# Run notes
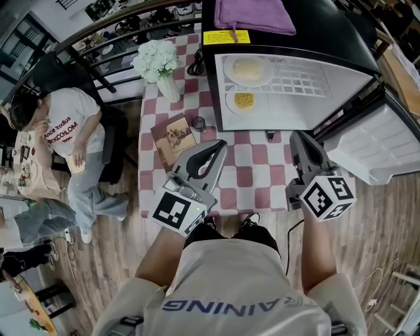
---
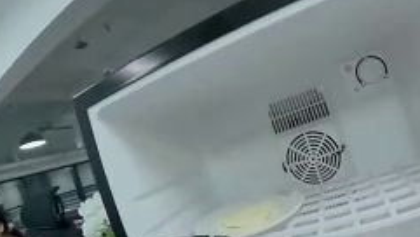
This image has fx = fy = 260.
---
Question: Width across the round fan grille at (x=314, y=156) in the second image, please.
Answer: 8.3 centimeters.

